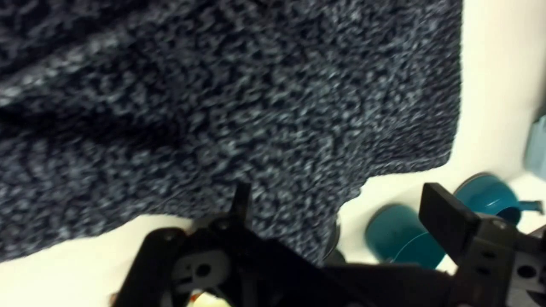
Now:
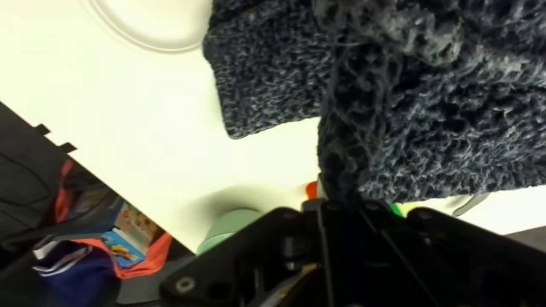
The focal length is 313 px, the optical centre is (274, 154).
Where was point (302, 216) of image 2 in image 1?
on the gripper
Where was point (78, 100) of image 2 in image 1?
out of view
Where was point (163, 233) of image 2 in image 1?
out of view
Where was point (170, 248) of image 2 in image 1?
out of view
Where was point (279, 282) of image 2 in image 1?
on the gripper
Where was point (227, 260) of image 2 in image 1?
on the gripper
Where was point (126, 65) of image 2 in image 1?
out of view
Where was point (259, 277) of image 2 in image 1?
on the gripper
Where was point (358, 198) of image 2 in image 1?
on the gripper
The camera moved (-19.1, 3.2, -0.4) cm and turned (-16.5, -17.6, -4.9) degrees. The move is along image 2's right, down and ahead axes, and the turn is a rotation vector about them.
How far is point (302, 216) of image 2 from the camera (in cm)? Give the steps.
Same point in image 1: it moves with the camera, so can't triangulate
Depth by eye ≈ 12.4 cm
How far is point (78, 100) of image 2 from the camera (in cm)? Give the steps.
Same point in image 1: out of view, so can't triangulate
Depth by eye ≈ 44.1 cm
